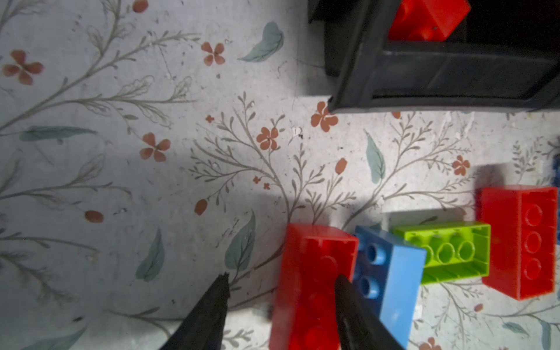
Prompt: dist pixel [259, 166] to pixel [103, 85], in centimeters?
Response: 8.3cm.

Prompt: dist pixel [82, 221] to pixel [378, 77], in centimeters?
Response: 14.6cm.

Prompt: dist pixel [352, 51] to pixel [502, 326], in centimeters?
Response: 22.3cm.

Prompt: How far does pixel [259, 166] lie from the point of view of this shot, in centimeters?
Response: 11.0cm.

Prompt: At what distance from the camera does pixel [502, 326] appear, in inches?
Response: 5.9in.

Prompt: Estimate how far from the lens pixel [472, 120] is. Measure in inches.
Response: 5.4in.

